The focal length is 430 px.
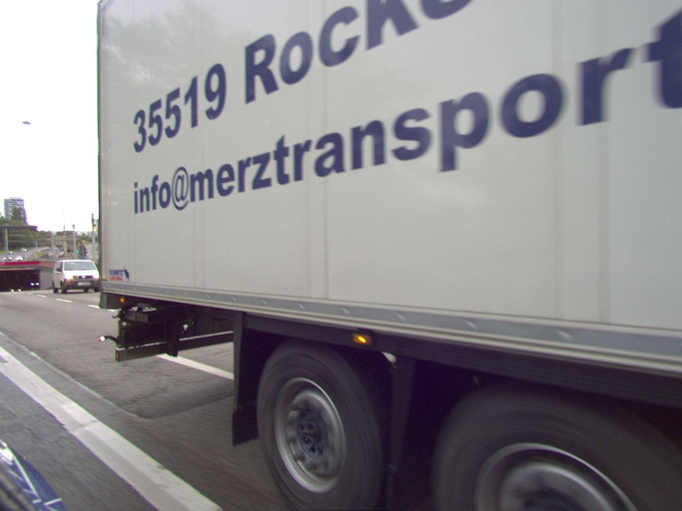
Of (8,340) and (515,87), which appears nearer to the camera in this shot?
(515,87)

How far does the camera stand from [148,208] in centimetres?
354

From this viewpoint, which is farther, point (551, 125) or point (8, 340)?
point (8, 340)

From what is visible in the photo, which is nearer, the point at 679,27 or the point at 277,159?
the point at 679,27

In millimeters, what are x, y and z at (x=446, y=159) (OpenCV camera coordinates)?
(375, -334, 1495)

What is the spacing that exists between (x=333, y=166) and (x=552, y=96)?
1056 millimetres

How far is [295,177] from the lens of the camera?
2.33m

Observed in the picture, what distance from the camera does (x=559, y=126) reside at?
126 cm

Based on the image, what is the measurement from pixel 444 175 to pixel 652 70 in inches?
25.3

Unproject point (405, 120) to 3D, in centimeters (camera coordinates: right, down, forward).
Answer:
(28, -56, 179)

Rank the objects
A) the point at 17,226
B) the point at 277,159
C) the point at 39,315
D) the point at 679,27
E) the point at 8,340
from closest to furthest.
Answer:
the point at 679,27, the point at 277,159, the point at 8,340, the point at 39,315, the point at 17,226

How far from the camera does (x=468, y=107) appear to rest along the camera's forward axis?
152 centimetres

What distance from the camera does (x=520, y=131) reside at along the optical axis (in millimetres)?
1306

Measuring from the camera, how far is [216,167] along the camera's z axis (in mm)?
2664

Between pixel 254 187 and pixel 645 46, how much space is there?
1989 mm

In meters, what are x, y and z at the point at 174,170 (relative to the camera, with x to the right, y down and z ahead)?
(-1.25, -0.63, 3.25)

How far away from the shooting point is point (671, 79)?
1.12 m

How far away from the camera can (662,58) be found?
1.10 meters

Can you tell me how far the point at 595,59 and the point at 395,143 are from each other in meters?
0.80

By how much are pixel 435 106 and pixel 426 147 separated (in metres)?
0.16

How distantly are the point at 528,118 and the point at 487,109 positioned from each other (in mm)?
128

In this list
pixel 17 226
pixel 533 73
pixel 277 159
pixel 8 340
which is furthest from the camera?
pixel 17 226

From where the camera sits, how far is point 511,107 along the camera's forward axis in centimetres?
132
